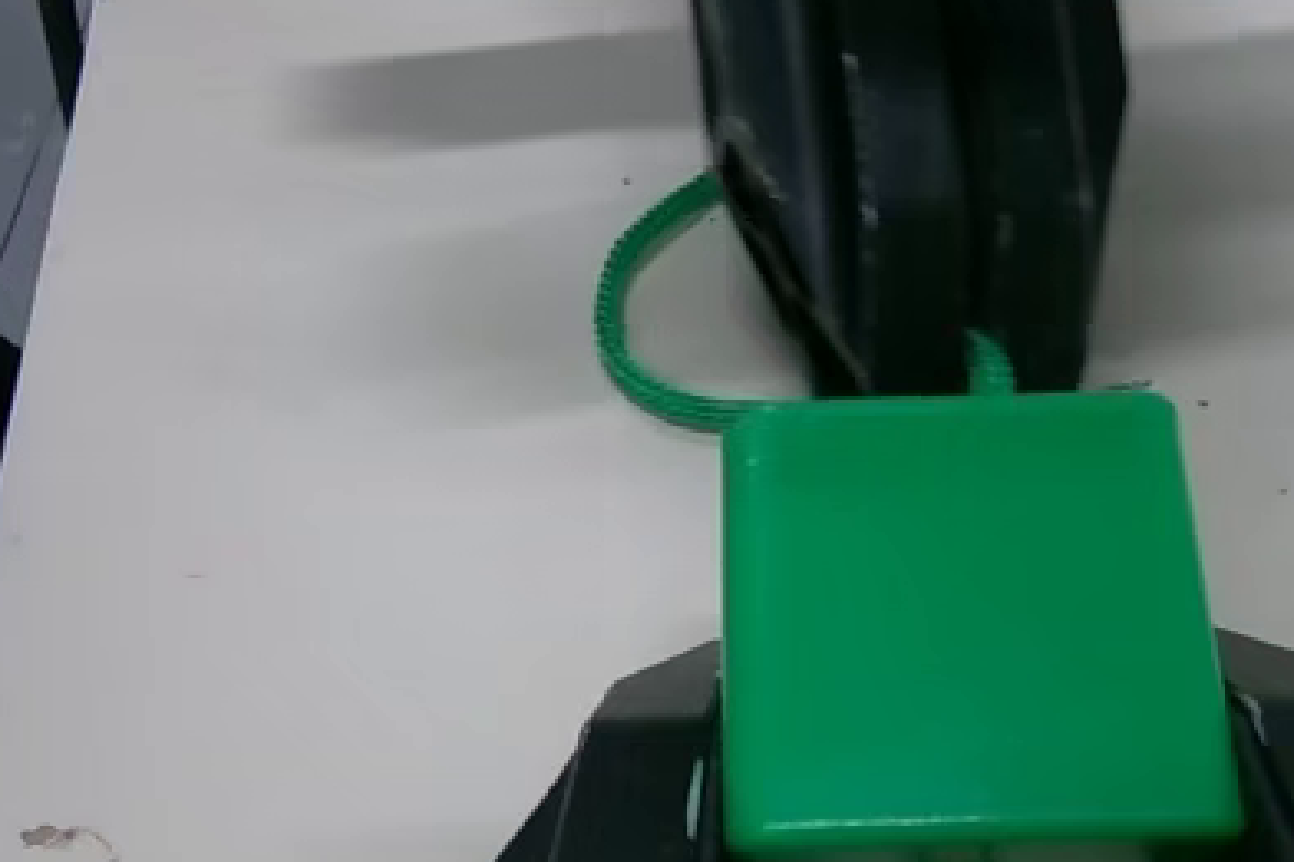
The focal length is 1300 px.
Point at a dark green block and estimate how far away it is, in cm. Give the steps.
Location: (972, 625)
Edge pixels: (723, 688), (1214, 673)
Span in the image = √((1214 - 723)² + (688 - 673)²) = 491 px
True span ≈ 2.8 cm
Distance from the camera = focal length × true span / span in the image = 1300 × 2.8 / 491 = 7.4 cm
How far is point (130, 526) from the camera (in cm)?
11.1
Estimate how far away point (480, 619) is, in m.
0.105
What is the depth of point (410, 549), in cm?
10.9
